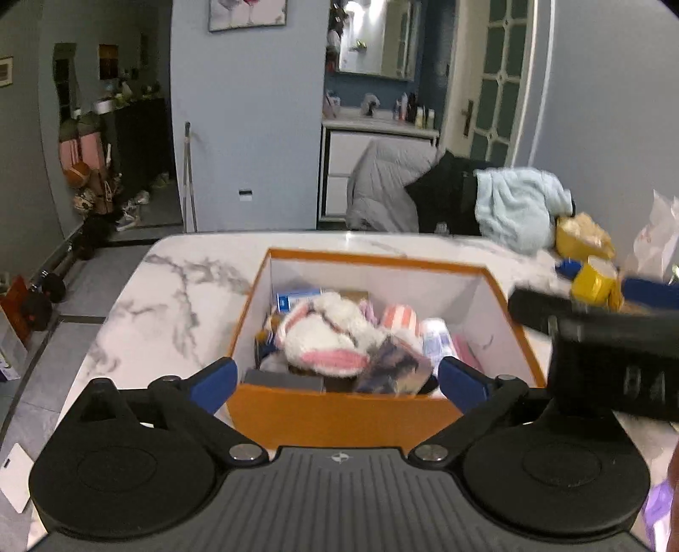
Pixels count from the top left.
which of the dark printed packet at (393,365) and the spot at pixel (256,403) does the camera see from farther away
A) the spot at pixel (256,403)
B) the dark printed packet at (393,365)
B) the dark printed packet at (393,365)
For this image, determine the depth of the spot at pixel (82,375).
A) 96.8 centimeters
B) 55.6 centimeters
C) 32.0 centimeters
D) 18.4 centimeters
C) 32.0 centimeters
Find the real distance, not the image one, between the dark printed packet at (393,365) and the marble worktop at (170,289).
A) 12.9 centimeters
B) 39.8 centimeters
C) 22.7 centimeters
B) 39.8 centimeters
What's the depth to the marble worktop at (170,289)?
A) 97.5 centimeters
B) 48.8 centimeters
B) 48.8 centimeters
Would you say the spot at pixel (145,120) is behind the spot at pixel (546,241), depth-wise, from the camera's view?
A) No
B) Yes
B) Yes
